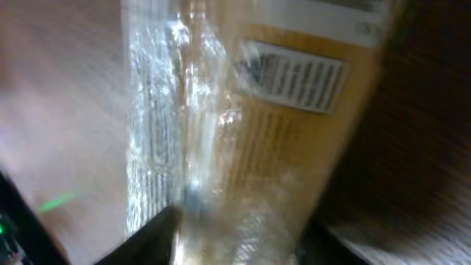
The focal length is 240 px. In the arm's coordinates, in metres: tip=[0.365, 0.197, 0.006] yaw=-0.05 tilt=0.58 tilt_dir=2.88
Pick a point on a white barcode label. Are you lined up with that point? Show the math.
White barcode label: pixel (295, 77)
Going straight down, the gripper lands at: (232, 219)
Gap right in the image: about 0.022 m
Gap up in the image: about 0.056 m
Image right, in the arm's axes = (cos(yaw), sin(yaw)) = (cos(-0.05), sin(-0.05)) = (0.999, -0.050)
Image up, in the arm's axes = (-sin(yaw), cos(yaw)) = (0.050, 0.999)
Move = gap right * image right + gap up * image up = 0.022 * (0.999, -0.050) + 0.056 * (0.050, 0.999) = (0.025, 0.055) m
New position = tip + move = (0.365, 0.197) + (0.025, 0.055) = (0.390, 0.252) m
Distance to move = sqrt(0.025^2 + 0.055^2) = 0.060 m
Lined up (within 0.02 m)? 0.060 >= 0.02, so no
